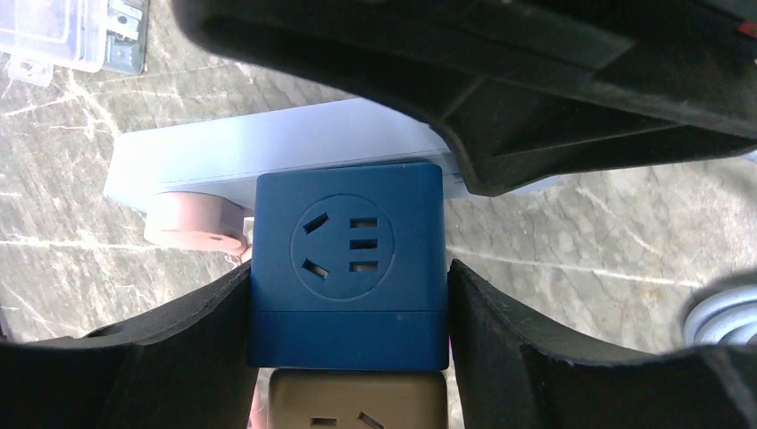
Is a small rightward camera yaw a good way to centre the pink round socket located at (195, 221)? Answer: no
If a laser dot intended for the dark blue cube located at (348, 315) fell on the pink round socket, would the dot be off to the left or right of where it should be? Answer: left
